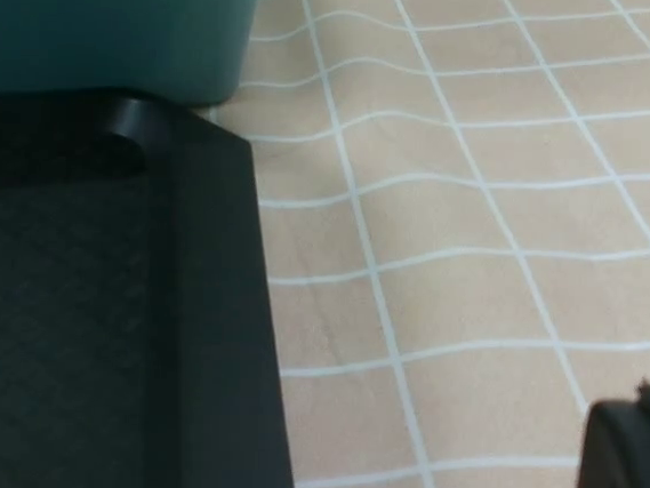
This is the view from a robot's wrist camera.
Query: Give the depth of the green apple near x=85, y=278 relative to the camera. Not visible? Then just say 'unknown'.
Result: unknown
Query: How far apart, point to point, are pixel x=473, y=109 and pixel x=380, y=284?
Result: Around 0.112 m.
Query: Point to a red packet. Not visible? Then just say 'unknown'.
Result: unknown
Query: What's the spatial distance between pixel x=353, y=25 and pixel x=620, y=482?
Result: About 0.393 m apart.
